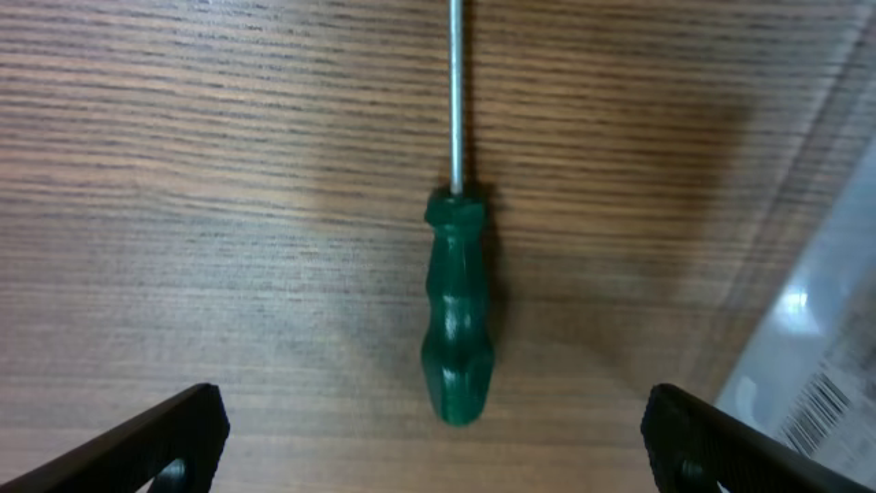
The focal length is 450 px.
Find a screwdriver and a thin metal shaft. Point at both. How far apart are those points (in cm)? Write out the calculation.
Screwdriver: at (457, 356), depth ≈ 12.0 cm
Thin metal shaft: at (457, 128), depth ≈ 10.4 cm
Offset in the image plane ≈ 5.7 cm
Depth offset = 12.0 - 10.4 = 1.6 cm
Distance = sqrt(offset in the image plane^2 + depth offset^2) = sqrt(5.7^2 + 1.6^2) = 5.9 cm
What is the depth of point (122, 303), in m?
0.137
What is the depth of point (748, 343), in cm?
13.7
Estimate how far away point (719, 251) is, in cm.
12.2
